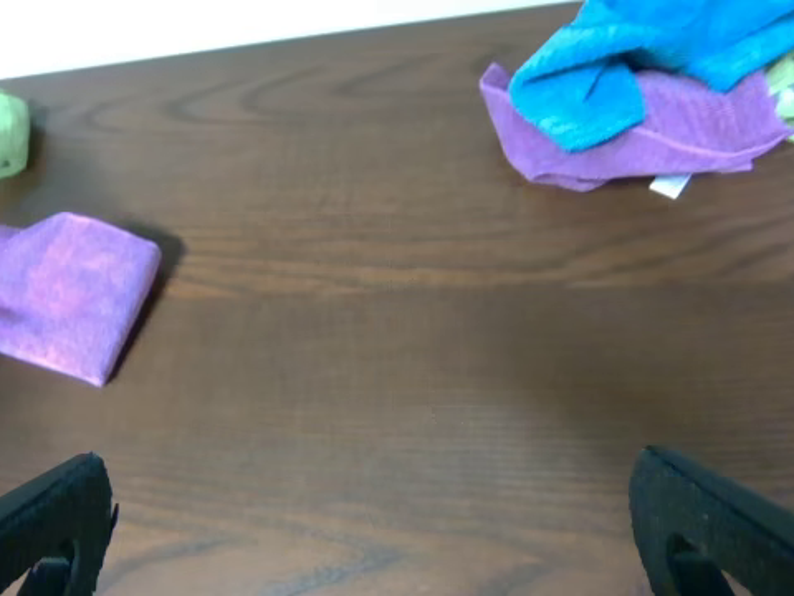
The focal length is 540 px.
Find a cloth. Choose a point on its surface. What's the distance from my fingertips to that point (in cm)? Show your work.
Where the fingertips would meet: pixel (357, 492), depth ≈ 9.5 cm
Cloth: pixel (60, 280), depth ≈ 42.1 cm
Ahead = object depth − fingertip depth = 42.1 − 9.5 = 32.6 cm
Right of the fingertips ≈ -23.5 cm
Down from the fingertips ≈ -4.6 cm
Distance = √(ahead² + right² + down²) = √(32.6² + (-23.5)² + (-4.6)²) = 40.4 cm
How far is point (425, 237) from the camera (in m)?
0.426
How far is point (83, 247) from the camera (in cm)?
42.5
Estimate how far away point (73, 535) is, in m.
0.088
